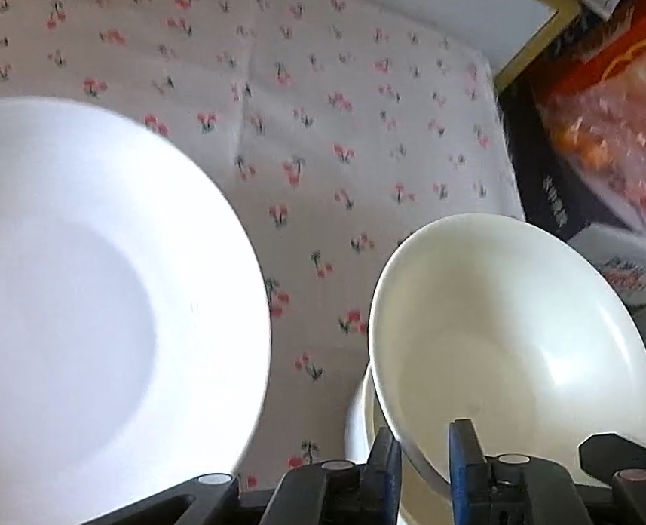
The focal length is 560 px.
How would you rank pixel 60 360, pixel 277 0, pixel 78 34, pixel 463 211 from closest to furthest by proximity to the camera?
1. pixel 60 360
2. pixel 78 34
3. pixel 463 211
4. pixel 277 0

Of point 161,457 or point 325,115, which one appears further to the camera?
point 325,115

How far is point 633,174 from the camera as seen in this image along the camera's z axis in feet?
1.83

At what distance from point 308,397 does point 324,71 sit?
0.727 ft

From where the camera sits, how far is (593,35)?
0.58m

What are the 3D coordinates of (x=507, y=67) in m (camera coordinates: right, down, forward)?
(0.176, -0.197, 0.512)

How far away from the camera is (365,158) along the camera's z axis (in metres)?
0.33

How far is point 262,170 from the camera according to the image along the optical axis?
29.3 cm

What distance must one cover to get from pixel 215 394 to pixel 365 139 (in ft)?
0.65

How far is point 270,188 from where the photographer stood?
29.1 centimetres

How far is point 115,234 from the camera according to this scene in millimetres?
228

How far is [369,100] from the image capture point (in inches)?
14.40

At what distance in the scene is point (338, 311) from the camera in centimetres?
27.0

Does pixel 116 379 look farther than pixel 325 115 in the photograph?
No

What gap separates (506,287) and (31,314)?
185 millimetres

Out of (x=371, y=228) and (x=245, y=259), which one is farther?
(x=371, y=228)

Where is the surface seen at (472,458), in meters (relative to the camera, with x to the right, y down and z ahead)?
(0.031, 0.042, 0.110)

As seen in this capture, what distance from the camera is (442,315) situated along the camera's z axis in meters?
0.19

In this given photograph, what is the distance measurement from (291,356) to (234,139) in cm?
12.1

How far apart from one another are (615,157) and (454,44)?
261mm

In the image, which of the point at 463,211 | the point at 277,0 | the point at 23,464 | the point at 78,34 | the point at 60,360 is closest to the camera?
the point at 23,464

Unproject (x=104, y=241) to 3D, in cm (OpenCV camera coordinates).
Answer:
(-9.4, -1.0, 22.7)

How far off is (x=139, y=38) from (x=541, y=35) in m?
0.37
